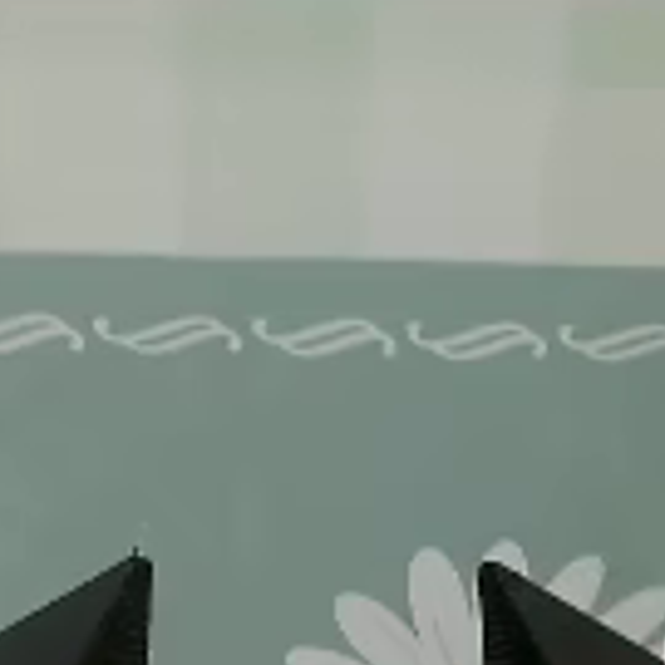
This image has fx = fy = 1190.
In this picture, how far from the camera is the spot at (337, 332) in inches? Reply in plain English.
Maybe 10.8 in.
Need depth of the spot at (623, 248) from the camera. Use inches. Reply in plain English.
Looks like 10.6 in.
For this image, determine the depth of the spot at (539, 130). Use inches. Reply in plain English.
The spot at (539, 130) sits about 10.3 in away.
What depth does the camera see the spot at (357, 199) at in inches? Reply in plain English.
Roughly 10.4 in.
Give the depth of the spot at (327, 233) relative to the camera. Use inches. Reply in plain English.
Roughly 10.5 in from the viewpoint.
What's the as-the-crow-flies distance from the spot at (623, 248) to the spot at (327, 233) in inches? Reply in plain English.
About 2.6 in apart.
